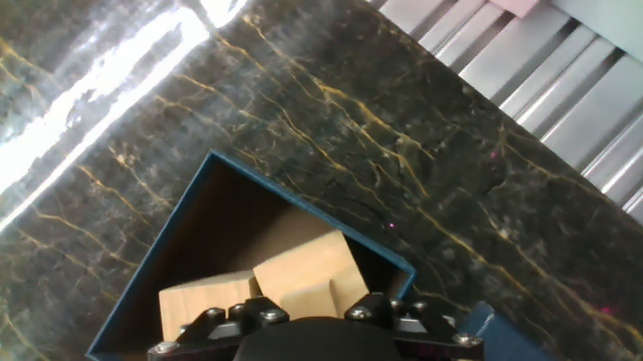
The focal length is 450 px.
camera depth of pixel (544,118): 13 inches
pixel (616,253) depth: 13 inches
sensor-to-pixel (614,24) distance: 13 inches
